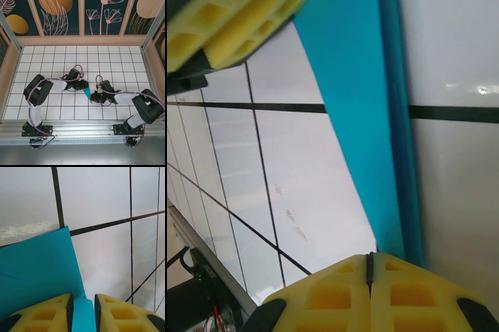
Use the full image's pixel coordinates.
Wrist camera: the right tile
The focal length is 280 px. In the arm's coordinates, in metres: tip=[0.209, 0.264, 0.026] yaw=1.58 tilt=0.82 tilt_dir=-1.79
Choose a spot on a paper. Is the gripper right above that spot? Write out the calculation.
Paper: pixel (356, 102)
Spot straight below the gripper: (387, 258)
Offset right in the image ≈ -0.014 m
Offset up in the image ≈ 0.054 m
Image right, in the arm's axes = (cos(yaw), sin(yaw)) = (cos(1.58), sin(1.58)) = (-0.009, 1.000)
Image up, in the arm's axes = (-sin(yaw), cos(yaw)) = (-1.000, -0.009)
Move = offset right × image right + offset up × image up = -0.014 × (-0.009, 1.000) + 0.054 × (-1.000, -0.009) = (-0.054, -0.014) m
Target = tip + move = (0.209, 0.264) + (-0.054, -0.014) = (0.155, 0.250) m
Length of the move = √((-0.054)² + (-0.014)²) = 0.056 m
Lined up (within 0.02 m)? 0.056 ≥ 0.02, so no
